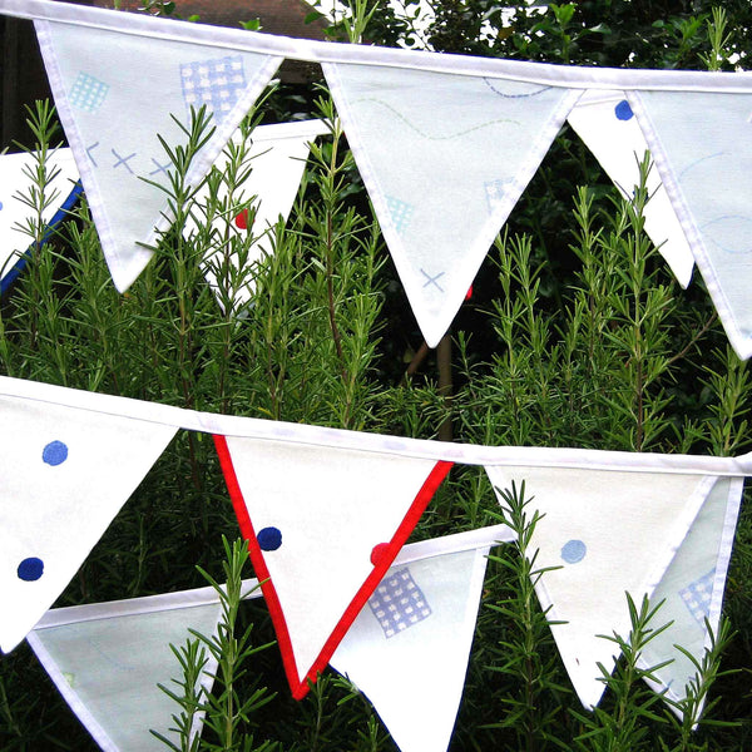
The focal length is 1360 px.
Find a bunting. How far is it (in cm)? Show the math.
Position in the image: (443, 168)
Endpoints: (433, 346), (443, 73)
Size in the image = sqrt((443 - 433)**2 + (346 - 73)**2) = 273 px
Real size ~ 20.0 cm
Distance from the camera = focal length * real size / size in the image = 1360 * 20.0 / 273 = 99.6 cm
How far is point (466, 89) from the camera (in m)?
0.997
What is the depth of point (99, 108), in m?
0.980
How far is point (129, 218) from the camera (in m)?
0.974
